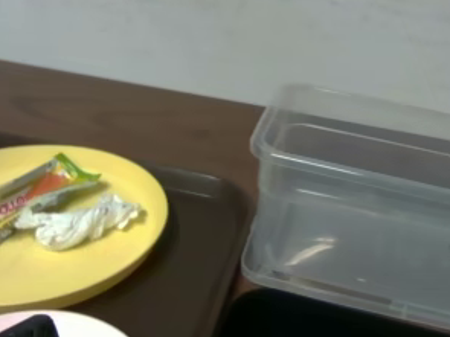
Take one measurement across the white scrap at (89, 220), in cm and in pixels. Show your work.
True size ≈ 7.5 cm
Opposite edges: (35, 231), (143, 210)
Size in pixels = sqrt((143 - 35)^2 + (231 - 210)^2) = 110 px
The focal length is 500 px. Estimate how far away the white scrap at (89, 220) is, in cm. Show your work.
Distance from the camera = focal length * true size / size in pixels = 500 * 7.5 / 110 = 34.1 cm
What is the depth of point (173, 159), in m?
0.479
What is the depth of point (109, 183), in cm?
40.3
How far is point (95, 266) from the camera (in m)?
0.332
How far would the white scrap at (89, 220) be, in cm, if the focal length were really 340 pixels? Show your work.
Distance from the camera = focal length * true size / size in pixels = 340 * 7.5 / 110 = 23.2 cm
